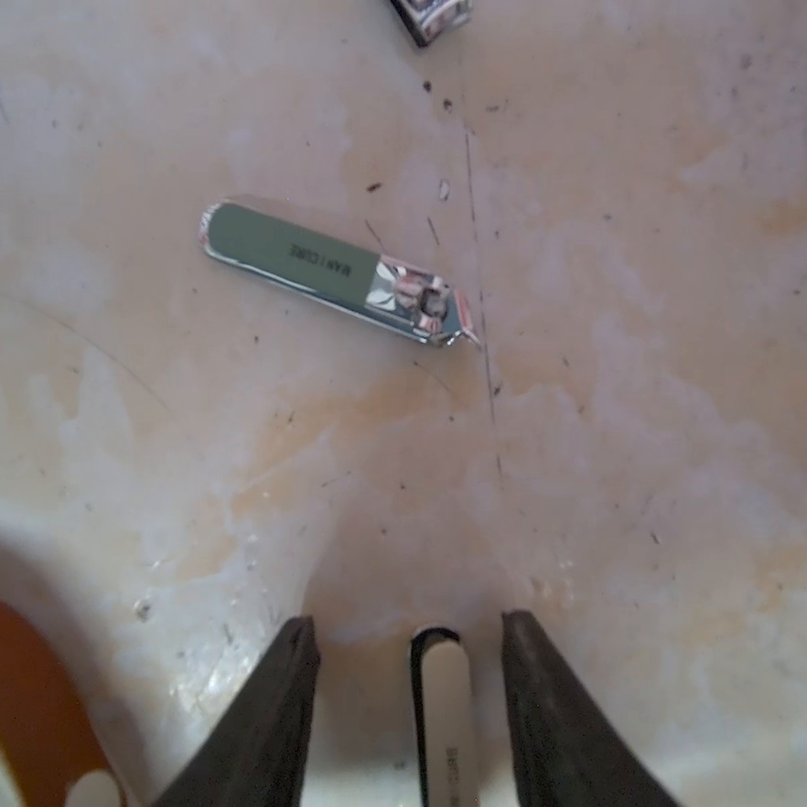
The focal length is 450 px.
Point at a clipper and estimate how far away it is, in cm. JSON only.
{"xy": [440, 697], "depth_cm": 10.0}
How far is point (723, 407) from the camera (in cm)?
10.2
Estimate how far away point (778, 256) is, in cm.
10.2
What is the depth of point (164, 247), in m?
0.100
